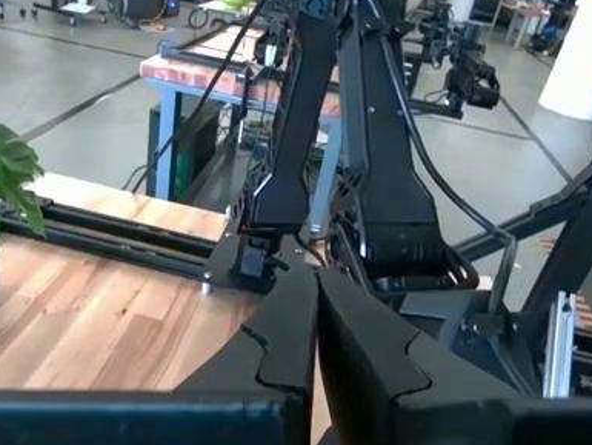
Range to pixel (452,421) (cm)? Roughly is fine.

5

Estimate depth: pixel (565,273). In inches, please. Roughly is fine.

23

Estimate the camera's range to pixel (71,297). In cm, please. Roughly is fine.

60

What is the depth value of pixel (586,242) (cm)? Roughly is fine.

57

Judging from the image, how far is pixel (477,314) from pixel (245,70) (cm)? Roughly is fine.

146

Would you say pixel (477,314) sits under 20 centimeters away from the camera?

nope

